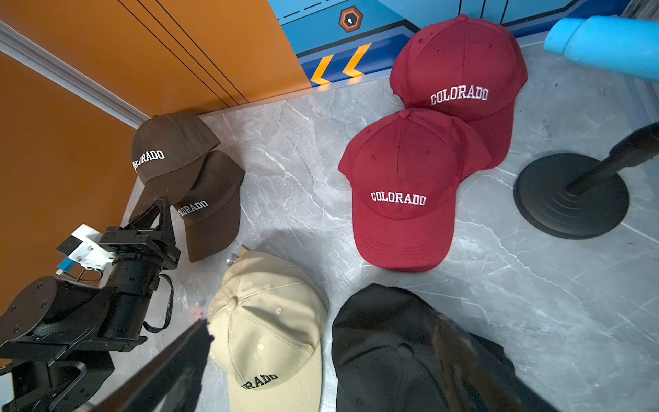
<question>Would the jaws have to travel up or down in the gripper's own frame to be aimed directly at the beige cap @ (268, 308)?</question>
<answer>For pointing at the beige cap @ (268, 308), the required vertical shift in gripper coordinates is down.</answer>
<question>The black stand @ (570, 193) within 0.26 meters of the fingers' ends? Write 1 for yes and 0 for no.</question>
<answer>0</answer>
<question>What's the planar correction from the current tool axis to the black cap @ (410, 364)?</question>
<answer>To center the black cap @ (410, 364) on the tool axis, the gripper moves 9.2 centimeters right and 16.4 centimeters down.</answer>
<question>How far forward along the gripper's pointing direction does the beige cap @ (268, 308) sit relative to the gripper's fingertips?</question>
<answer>Still 16.5 centimeters.</answer>
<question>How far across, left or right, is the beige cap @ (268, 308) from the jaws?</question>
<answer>7.7 centimeters left to line up with the beige cap @ (268, 308).</answer>
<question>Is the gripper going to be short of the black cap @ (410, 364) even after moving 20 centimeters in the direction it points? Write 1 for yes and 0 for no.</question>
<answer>0</answer>
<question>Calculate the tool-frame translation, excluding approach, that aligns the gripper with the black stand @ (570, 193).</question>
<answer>The sideways and vertical offset from the gripper's axis to the black stand @ (570, 193) is 32.9 centimeters right and 4.1 centimeters down.</answer>
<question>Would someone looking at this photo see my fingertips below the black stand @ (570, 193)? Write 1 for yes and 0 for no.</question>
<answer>1.</answer>
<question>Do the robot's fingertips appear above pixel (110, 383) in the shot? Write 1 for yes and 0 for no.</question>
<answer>1.</answer>
